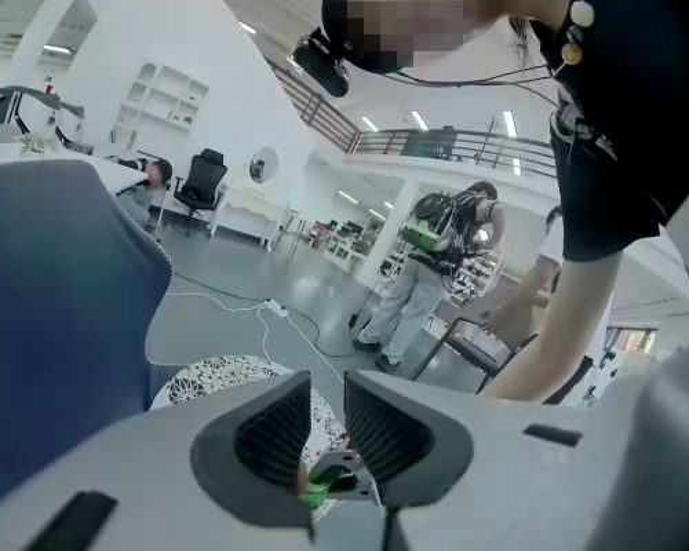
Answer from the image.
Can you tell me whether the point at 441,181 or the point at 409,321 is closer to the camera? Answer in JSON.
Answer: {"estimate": "point at 409,321"}
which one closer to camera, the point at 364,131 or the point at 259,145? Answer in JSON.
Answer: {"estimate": "point at 259,145"}
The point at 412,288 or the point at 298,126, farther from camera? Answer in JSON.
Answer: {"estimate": "point at 298,126"}
